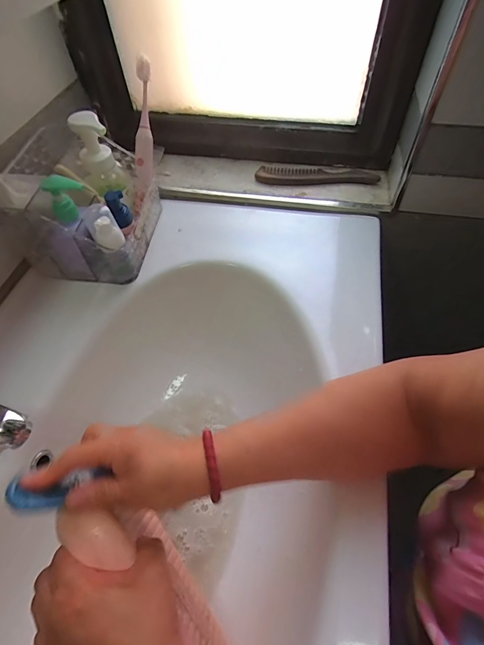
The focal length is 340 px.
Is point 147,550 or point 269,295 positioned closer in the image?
point 147,550

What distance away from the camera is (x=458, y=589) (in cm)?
23.5

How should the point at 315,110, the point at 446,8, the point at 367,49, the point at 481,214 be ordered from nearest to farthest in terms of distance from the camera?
the point at 446,8
the point at 481,214
the point at 367,49
the point at 315,110

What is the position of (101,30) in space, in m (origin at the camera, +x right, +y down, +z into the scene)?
(-0.202, -0.420, 0.493)

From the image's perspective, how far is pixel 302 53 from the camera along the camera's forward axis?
827 mm

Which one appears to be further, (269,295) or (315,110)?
(315,110)

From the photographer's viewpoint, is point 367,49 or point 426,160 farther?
point 367,49

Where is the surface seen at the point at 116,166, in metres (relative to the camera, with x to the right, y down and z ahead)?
(-0.175, -0.219, 0.479)

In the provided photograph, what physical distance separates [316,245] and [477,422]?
339 millimetres

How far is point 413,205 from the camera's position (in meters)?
0.50

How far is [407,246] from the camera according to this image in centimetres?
55.1

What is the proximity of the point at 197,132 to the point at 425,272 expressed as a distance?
1.497ft

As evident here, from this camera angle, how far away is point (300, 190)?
554 millimetres

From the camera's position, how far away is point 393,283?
0.60 metres

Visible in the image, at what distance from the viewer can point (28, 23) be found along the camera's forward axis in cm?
41.9

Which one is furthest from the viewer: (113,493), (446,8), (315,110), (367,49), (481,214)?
(315,110)

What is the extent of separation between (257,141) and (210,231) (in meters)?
0.20

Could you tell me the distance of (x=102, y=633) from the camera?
216 mm

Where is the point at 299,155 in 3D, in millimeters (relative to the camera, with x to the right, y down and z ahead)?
(100, -291, 595)

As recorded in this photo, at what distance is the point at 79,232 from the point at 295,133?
0.39 m

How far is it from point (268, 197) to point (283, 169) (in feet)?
0.24

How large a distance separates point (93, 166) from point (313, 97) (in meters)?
0.88

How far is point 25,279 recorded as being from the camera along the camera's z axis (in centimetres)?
47.1
